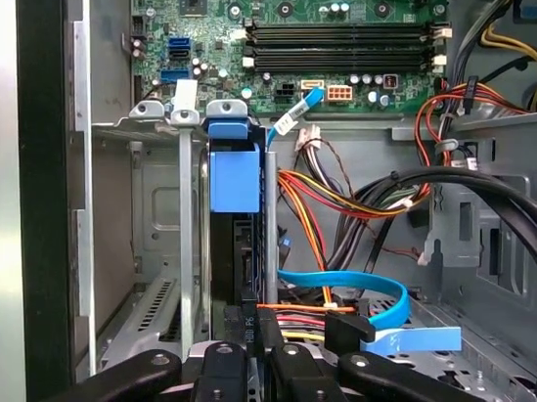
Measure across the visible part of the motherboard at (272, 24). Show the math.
True size ≈ 23.1 cm
Endpoints: (133, 24), (438, 24)
Size in the image = 438 - 133 = 305 px
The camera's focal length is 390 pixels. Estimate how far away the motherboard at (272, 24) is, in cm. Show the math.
Distance = focal length × true size / size in the image = 390 × 23.1 / 305 = 29.5 cm
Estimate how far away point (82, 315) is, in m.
0.160
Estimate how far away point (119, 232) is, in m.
0.278
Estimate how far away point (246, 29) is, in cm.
28.7
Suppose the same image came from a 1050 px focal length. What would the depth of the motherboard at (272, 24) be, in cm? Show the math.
Distance = focal length × true size / size in the image = 1050 × 23.1 / 305 = 79.5 cm
